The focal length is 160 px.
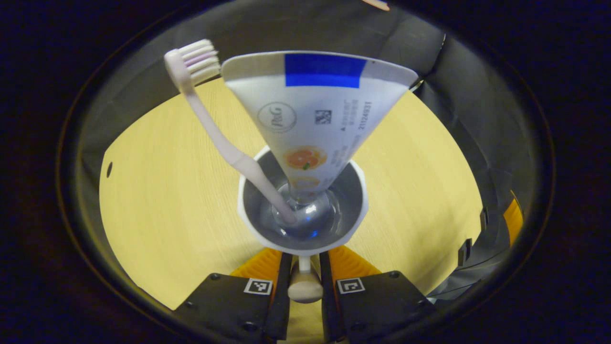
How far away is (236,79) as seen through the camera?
3.0 centimetres

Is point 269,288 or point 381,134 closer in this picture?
point 269,288

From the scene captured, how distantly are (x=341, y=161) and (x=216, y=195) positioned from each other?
196 mm

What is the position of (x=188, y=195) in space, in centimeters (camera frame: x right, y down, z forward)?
(-18.0, 3.4, 18.3)

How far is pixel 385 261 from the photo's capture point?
182 mm

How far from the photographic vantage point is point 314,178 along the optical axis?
2.81 inches

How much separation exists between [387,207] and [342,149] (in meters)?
0.21

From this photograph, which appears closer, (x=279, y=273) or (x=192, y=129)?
(x=279, y=273)

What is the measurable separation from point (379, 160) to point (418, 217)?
0.14 m

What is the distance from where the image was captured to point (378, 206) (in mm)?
212

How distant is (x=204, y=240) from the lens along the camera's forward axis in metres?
0.16

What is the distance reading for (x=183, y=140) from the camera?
0.22 metres

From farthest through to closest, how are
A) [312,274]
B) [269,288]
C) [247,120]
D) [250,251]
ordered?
[247,120], [250,251], [312,274], [269,288]

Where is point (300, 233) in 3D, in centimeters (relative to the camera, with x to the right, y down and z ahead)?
(-0.5, 6.4, 13.9)

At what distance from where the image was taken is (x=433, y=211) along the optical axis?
0.22 m

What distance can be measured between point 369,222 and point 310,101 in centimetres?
21.7

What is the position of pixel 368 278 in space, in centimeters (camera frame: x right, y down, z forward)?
(3.7, 6.8, 6.5)

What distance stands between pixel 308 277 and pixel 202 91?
0.45m

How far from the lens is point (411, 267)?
179 mm

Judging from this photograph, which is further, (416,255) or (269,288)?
(416,255)

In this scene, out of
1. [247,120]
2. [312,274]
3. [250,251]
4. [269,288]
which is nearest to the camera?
[269,288]

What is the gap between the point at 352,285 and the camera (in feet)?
0.20

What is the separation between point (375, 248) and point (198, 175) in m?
0.30
